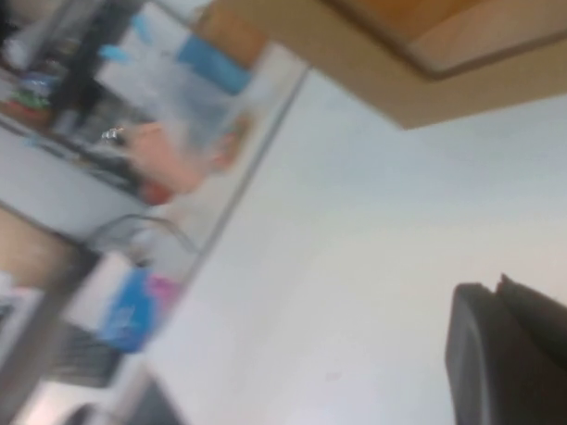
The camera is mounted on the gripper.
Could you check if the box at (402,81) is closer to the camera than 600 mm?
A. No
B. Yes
B.

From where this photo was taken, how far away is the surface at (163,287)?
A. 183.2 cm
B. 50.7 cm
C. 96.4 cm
C.

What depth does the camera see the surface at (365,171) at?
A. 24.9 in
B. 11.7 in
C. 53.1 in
A.

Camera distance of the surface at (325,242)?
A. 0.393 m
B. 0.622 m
B.

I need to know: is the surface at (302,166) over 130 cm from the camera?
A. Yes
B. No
B.

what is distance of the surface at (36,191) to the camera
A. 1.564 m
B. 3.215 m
B.

